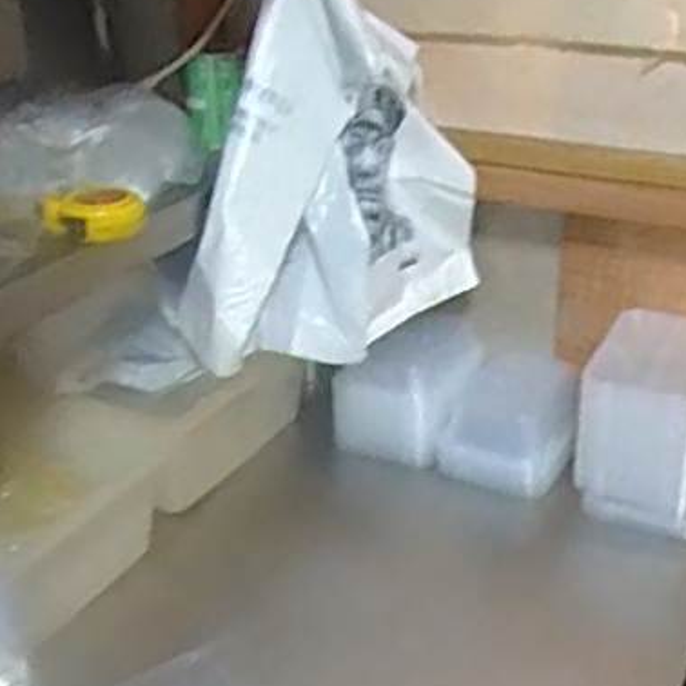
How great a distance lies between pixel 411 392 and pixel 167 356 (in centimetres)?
25.0

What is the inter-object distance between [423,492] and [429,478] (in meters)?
0.02

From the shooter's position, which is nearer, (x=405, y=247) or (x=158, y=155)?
(x=158, y=155)

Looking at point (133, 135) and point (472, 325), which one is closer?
point (133, 135)

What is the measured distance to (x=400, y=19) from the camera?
106.1 centimetres

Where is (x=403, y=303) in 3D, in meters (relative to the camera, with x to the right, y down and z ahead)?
(0.063, -0.041, 1.089)

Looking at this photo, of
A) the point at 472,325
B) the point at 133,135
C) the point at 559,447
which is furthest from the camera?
the point at 472,325

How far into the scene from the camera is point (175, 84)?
110.5 cm

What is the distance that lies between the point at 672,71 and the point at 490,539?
47.3 centimetres

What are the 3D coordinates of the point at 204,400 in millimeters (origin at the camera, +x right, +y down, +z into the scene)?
(-128, 53, 975)

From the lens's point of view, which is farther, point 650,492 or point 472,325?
point 472,325

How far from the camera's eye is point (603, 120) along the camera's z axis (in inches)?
39.16

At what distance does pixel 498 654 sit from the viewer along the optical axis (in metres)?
0.90

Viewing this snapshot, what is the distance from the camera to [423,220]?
107.8 cm

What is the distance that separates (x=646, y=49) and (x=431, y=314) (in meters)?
0.36

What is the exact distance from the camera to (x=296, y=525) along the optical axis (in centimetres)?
100.1

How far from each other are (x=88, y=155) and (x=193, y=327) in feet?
0.71

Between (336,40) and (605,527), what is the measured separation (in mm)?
529

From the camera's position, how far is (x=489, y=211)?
1.08m

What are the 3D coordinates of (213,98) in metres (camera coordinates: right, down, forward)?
(-0.135, -0.254, 1.086)

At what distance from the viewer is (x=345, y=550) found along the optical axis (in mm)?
1002

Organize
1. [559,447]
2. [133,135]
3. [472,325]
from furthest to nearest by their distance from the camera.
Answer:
[472,325]
[559,447]
[133,135]

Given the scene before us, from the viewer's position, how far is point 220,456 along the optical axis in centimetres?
103.6
